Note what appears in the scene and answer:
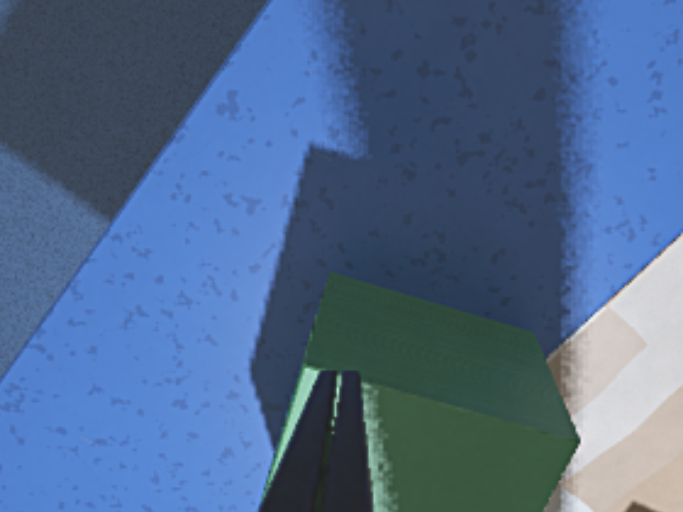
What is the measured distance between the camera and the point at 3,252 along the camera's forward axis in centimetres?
137.0

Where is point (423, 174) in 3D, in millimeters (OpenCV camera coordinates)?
(40, -39, 289)

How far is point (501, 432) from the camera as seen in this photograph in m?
0.228

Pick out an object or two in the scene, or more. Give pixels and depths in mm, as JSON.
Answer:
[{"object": "box", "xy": [442, 432], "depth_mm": 230}]

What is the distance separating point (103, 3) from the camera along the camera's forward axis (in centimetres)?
116.9

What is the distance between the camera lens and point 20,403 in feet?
1.172

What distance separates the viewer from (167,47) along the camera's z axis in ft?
3.888

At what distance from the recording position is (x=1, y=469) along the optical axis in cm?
37.6

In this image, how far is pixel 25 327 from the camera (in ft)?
4.702

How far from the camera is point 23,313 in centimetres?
142.0
